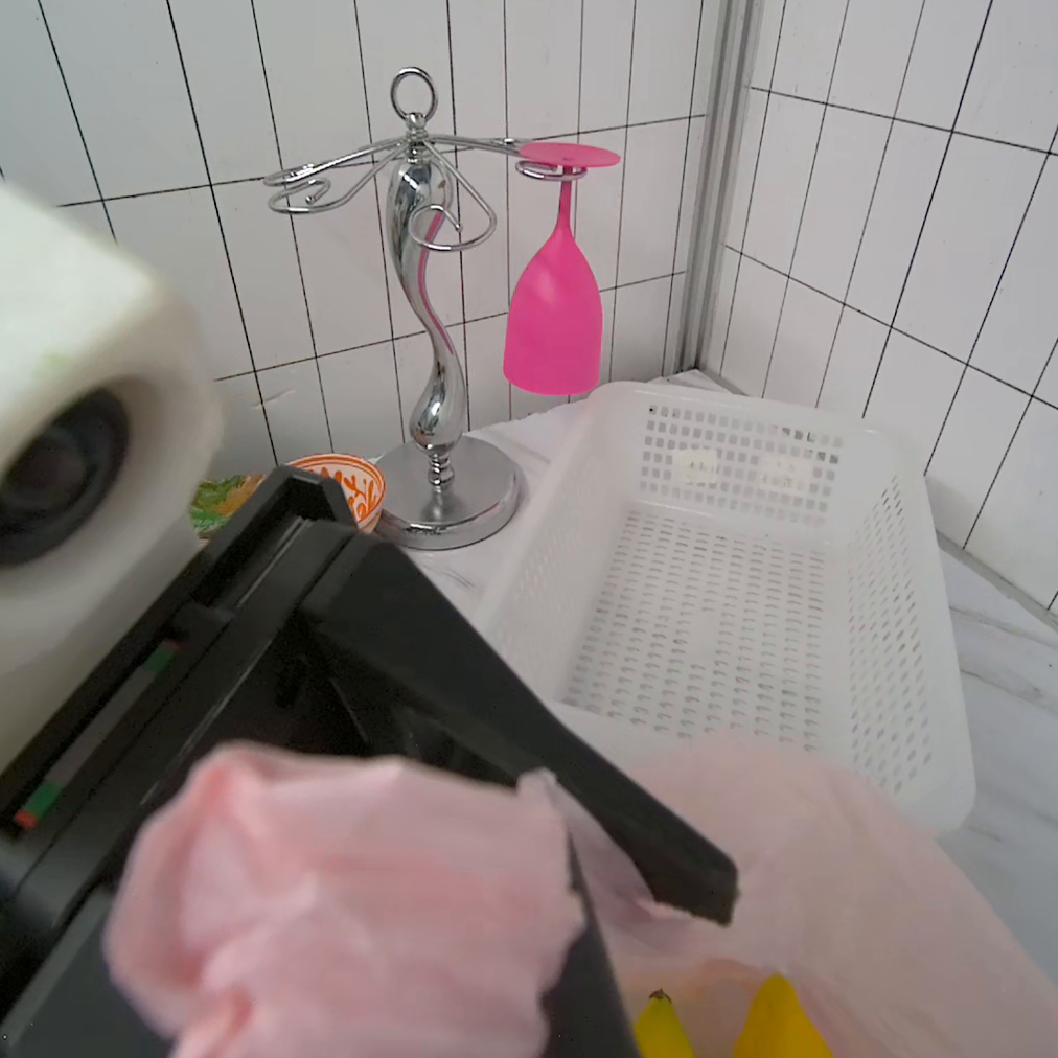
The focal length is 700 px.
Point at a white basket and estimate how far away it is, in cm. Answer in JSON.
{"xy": [713, 589], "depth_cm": 58.9}
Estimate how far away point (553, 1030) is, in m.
0.06
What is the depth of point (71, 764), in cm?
9.7
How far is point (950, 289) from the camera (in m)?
0.61
